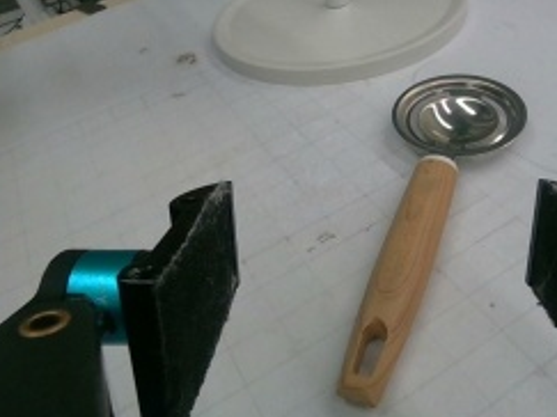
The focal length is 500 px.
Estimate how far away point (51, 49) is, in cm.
46.6
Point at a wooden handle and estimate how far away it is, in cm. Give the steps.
Pixel: (404, 262)
Endpoints: (375, 271), (422, 288)
Size in pixels = √((422 - 375)² + (288 - 271)²) = 50 px
True size ≈ 2.0 cm
Depth = focal length · true size / size in pixels = 500 · 2.0 / 50 = 20.0 cm
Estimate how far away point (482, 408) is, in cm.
17.2
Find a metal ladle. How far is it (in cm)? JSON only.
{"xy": [459, 111], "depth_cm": 27.6}
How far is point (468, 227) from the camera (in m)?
0.231
